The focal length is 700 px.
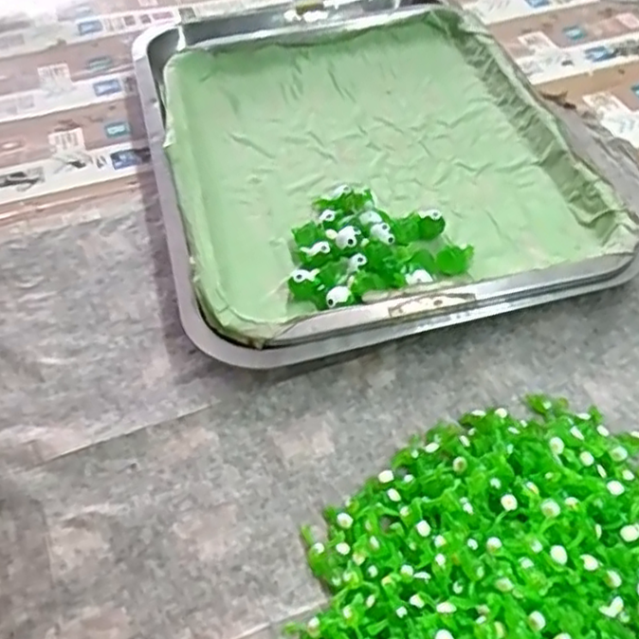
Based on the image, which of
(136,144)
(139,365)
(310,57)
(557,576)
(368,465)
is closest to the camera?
(557,576)

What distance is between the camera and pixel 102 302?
393mm

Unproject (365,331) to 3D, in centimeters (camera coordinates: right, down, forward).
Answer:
(2.3, 0.6, 34.6)

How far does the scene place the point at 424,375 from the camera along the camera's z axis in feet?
1.181

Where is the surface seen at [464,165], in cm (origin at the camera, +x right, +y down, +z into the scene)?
(9.4, -10.0, 45.0)

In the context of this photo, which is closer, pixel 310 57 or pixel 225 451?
pixel 225 451

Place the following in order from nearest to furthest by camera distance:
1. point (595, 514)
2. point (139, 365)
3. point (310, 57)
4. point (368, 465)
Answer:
point (595, 514) < point (368, 465) < point (139, 365) < point (310, 57)

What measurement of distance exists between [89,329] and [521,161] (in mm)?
286

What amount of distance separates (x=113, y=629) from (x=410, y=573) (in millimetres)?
121

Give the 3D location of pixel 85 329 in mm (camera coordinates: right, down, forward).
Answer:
(-127, 5, 382)

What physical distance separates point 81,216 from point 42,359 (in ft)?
0.366

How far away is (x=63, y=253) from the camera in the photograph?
41.9 centimetres

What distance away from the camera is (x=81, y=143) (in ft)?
1.626

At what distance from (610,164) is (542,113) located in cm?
5.9

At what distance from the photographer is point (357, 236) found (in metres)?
0.384

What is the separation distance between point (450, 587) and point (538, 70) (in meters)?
0.417

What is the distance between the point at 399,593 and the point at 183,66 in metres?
0.399

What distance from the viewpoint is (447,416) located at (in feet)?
1.126

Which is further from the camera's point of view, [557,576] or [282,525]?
[282,525]

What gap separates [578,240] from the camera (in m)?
0.402

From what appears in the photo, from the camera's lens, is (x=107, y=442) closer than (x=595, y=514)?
No

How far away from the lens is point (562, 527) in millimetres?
282

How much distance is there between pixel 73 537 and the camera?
30.7cm
